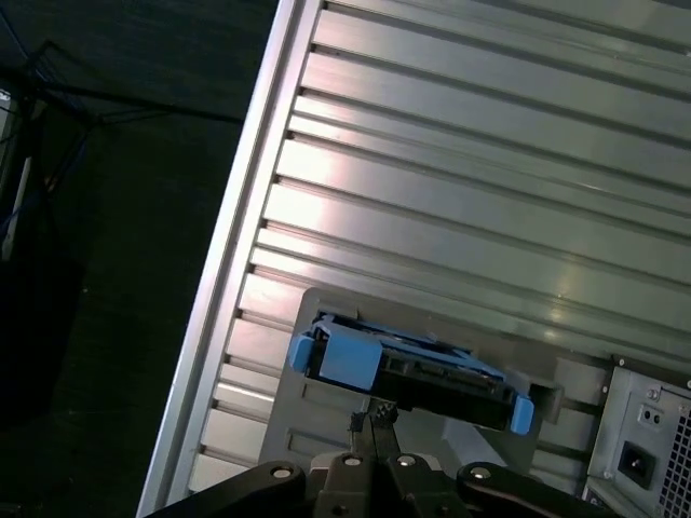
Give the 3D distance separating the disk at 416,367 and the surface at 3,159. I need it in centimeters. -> Roughly 128.4 cm.
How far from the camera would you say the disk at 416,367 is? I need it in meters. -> Roughly 0.206 m.
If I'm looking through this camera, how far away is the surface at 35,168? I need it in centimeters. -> Roughly 101.6 cm.
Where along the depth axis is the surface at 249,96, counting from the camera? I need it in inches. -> Roughly 48.0 in.
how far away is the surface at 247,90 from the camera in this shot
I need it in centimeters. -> Roughly 122.0 cm.
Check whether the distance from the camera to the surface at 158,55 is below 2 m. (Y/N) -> Y.
